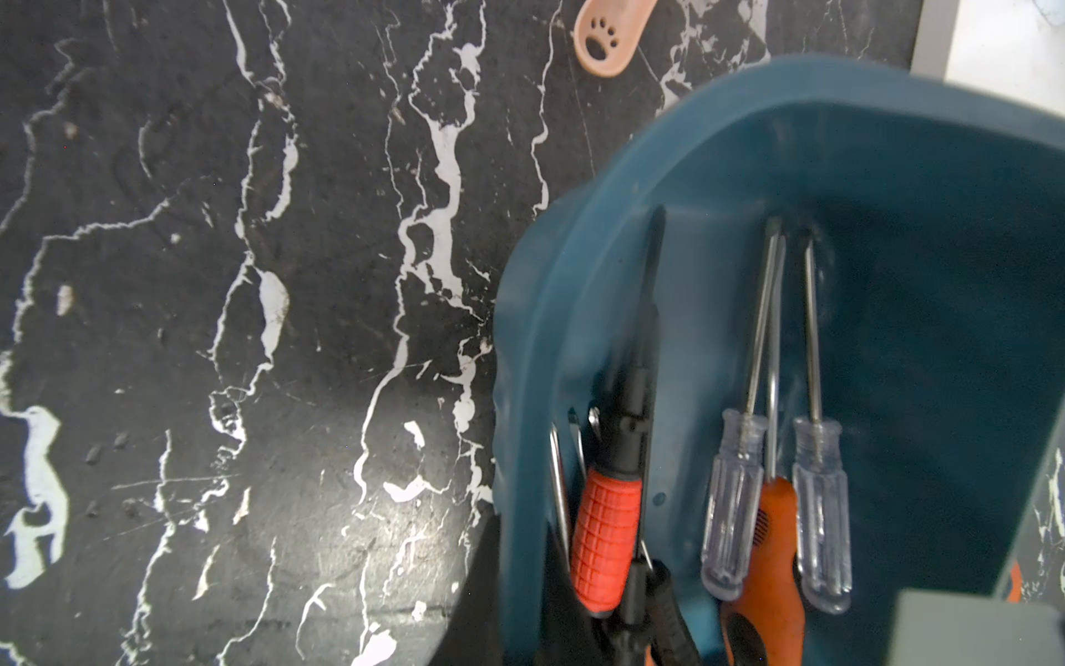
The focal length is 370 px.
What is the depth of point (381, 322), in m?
0.14
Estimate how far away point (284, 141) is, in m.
0.12
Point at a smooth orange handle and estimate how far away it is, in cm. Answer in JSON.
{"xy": [767, 609], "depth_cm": 13.7}
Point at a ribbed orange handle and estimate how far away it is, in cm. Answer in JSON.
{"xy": [608, 519], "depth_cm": 11.4}
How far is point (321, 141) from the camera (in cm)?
12.6
